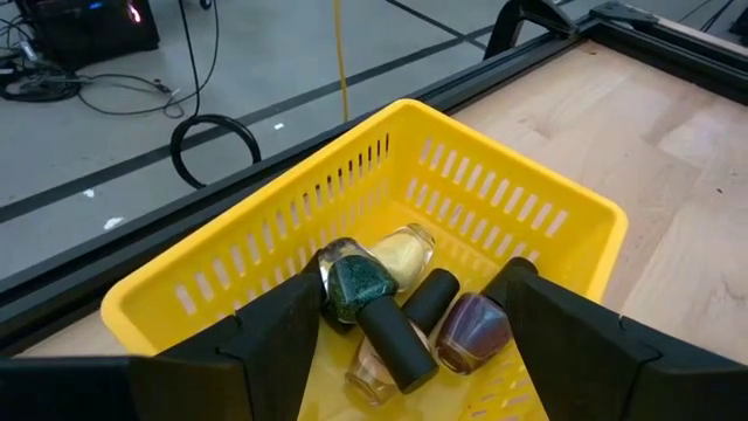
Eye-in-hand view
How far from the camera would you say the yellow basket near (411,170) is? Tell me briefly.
Approximately 197 mm.
